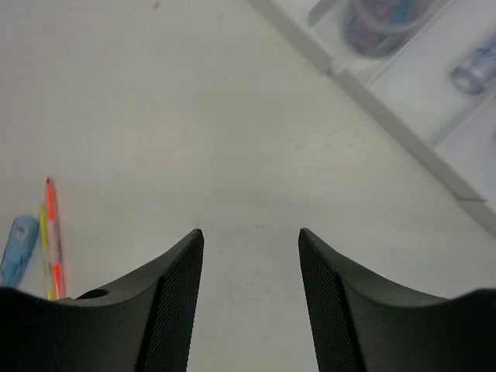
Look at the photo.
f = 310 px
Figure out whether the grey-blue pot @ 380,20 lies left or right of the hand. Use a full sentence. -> For alignment with the grey-blue pot @ 380,20, the direction of travel is right.
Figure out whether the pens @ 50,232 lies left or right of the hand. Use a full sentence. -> For alignment with the pens @ 50,232, the direction of travel is left.
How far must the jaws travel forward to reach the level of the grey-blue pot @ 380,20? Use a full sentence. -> Measured along the approach axis, the fingertips are short of the grey-blue pot @ 380,20 by 7.0 in.
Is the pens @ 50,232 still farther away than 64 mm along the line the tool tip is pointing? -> yes
